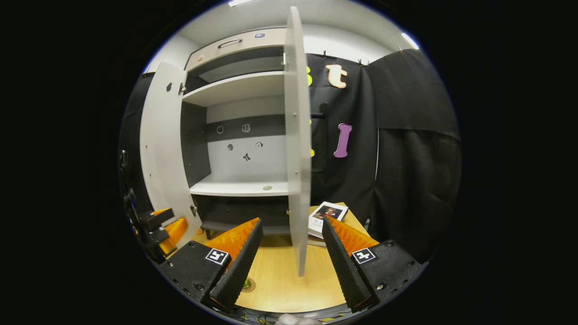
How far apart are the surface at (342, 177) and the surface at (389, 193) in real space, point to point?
roughly 49.4 cm
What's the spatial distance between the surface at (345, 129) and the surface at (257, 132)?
roughly 74.6 cm
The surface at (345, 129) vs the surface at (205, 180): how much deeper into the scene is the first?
roughly 37.5 cm
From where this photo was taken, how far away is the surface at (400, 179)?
roughly 82.2 cm
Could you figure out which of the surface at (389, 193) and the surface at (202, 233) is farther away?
the surface at (389, 193)
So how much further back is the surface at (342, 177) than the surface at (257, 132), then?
roughly 47.2 cm
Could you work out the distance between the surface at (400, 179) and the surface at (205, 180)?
roughly 139.2 cm
